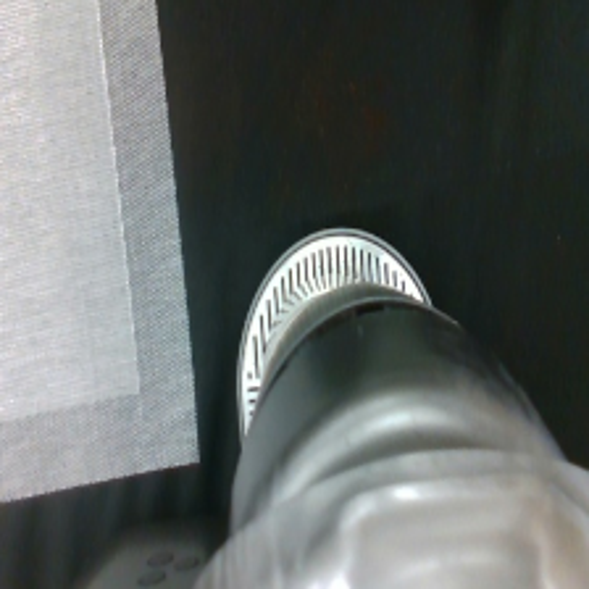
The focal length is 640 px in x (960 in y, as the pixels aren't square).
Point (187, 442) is 0.0 centimeters above the table.
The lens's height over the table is 48.4 centimeters.
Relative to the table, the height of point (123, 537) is 1.8 centimeters.
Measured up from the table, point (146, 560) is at 7.3 centimeters.
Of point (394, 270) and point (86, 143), point (86, 143) is lower.
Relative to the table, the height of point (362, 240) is 2.3 centimeters.
